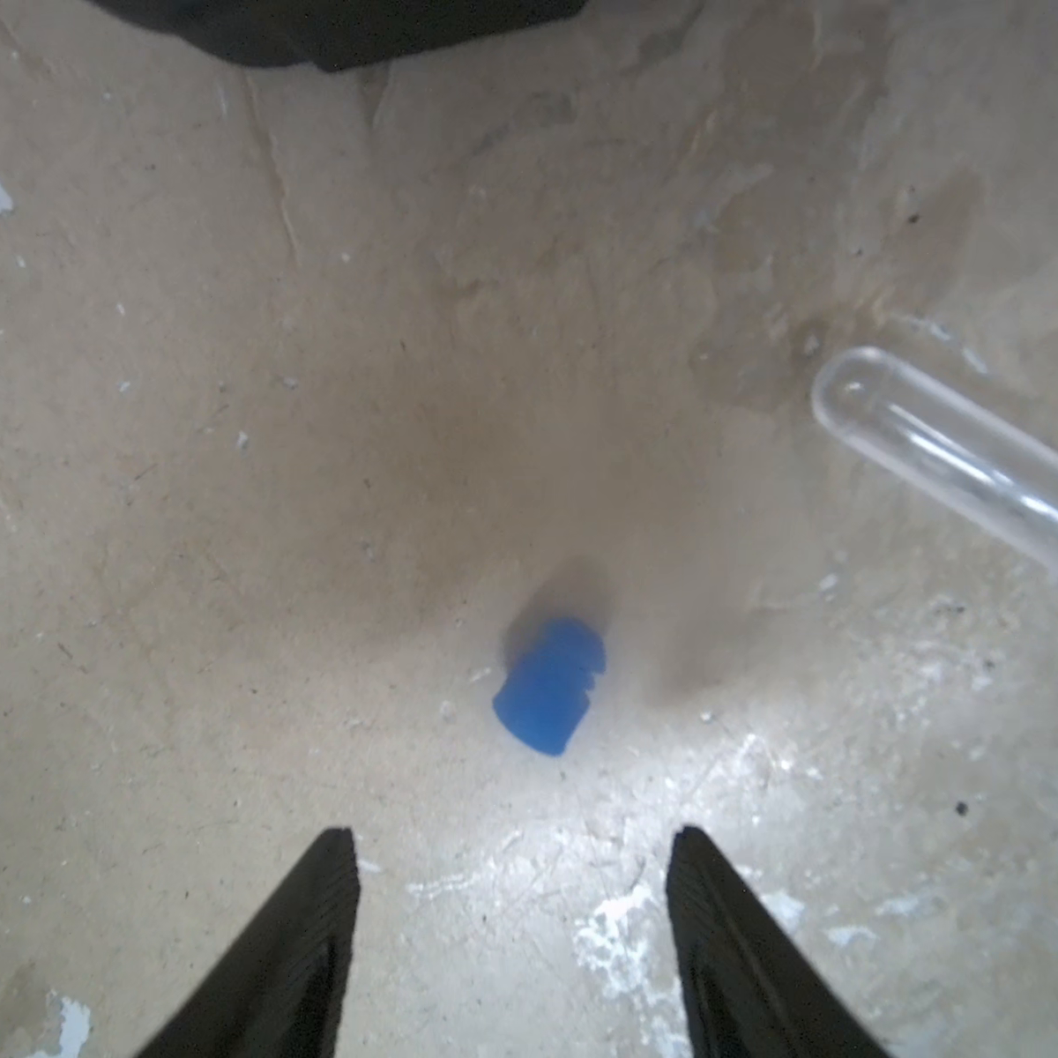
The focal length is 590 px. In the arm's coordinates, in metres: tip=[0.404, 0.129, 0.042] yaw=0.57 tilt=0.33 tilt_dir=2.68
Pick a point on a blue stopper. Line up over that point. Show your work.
Blue stopper: at (549, 682)
Spot straight below the gripper: (537, 760)
Offset right in the picture ≈ 0.005 m
Offset up in the picture ≈ 0.022 m
Picture right, in the arm's axes = (cos(yaw), sin(yaw)) = (cos(0.57), sin(0.57)) = (0.842, 0.540)
Picture up, in the arm's axes = (-sin(yaw), cos(yaw)) = (-0.540, 0.842)
Move = offset right × picture right + offset up × picture up = 0.005 × (0.842, 0.540) + 0.022 × (-0.540, 0.842) = (-0.008, 0.021) m
New position = tip + move = (0.404, 0.129) + (-0.008, 0.021) = (0.396, 0.150) m
Length of the move = √((-0.008)² + 0.021²) = 0.022 m
Already lined up (within 0.02 m)? 0.022 ≥ 0.02, so no
